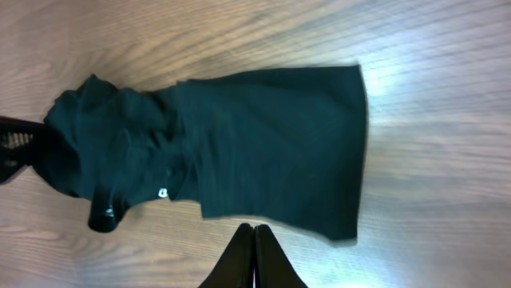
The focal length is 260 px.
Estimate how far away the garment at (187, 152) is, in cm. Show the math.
Real size ≈ 35.9 cm
Endpoints: (45, 152), (363, 152)
Size in the image = 363 - 45 = 318 px
Distance = focal length · real size / size in the image = 260 · 35.9 / 318 = 29.4 cm
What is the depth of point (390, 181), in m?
0.24
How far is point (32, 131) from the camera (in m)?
0.28
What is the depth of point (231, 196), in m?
0.30
